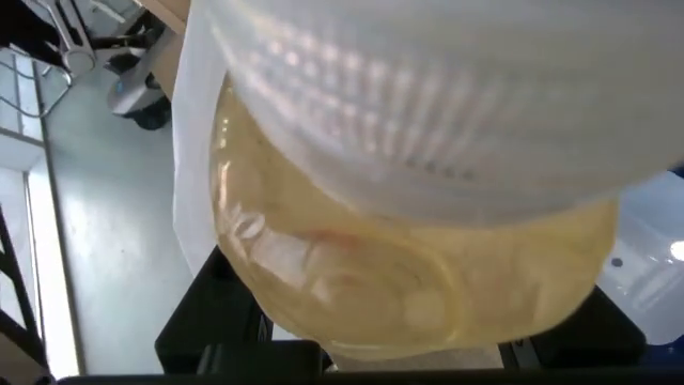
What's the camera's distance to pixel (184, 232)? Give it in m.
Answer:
I'd estimate 0.212 m.
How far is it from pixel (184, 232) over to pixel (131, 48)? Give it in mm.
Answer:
Just about 1795 mm.
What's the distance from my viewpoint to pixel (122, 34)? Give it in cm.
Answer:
Approximately 164.4 cm.
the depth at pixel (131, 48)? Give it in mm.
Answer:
Pixel (131, 48) sits about 1617 mm away.
